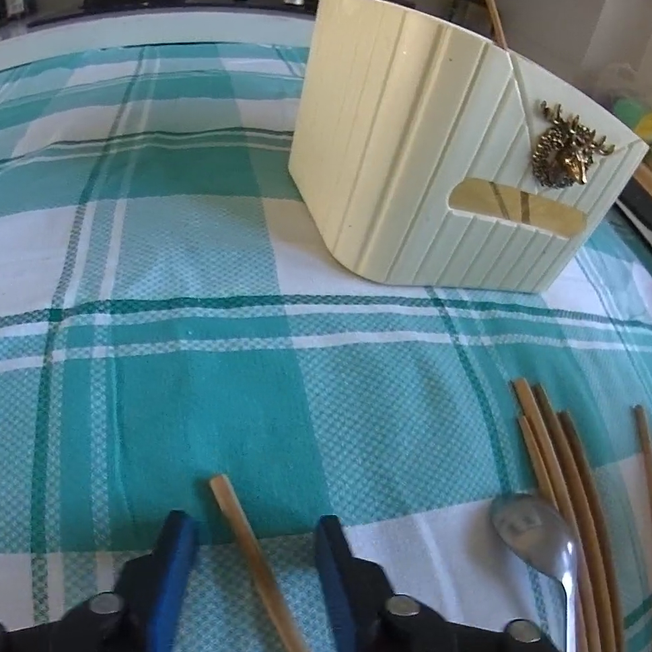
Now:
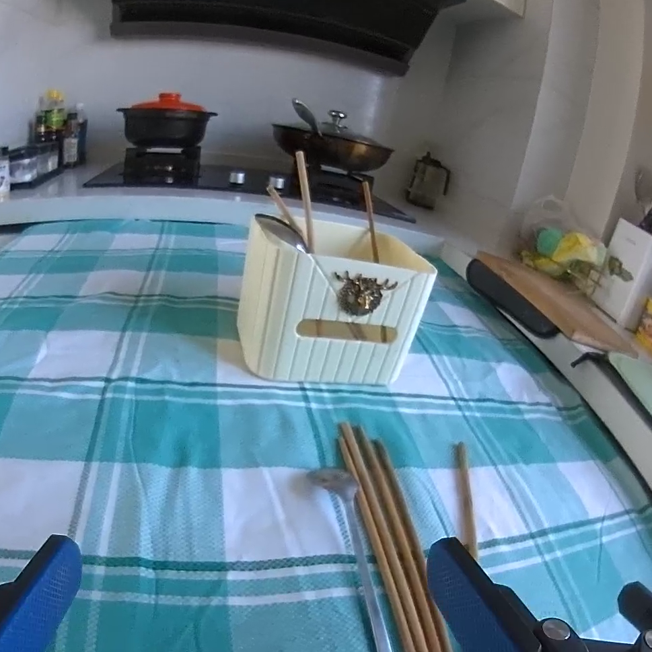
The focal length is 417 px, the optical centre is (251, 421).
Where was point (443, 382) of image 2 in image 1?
[594, 291]
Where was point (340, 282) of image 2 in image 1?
[543, 122]
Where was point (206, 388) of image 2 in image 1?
[263, 310]
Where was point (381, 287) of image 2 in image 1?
[596, 147]
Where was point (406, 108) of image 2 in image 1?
out of view
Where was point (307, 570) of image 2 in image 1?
out of view
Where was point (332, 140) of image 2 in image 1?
out of view
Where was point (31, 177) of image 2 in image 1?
out of view
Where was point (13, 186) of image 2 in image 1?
out of view
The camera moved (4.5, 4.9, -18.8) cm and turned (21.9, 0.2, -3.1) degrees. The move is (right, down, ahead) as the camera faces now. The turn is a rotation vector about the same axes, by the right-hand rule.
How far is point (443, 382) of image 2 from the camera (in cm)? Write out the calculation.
Match in image 1: (594, 291)
Lens distortion: too large to triangulate
Depth by eye ≈ 42.6 cm
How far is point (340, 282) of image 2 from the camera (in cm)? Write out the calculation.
Match in image 1: (543, 122)
Lens distortion: too large to triangulate
Depth by eye ≈ 32.1 cm
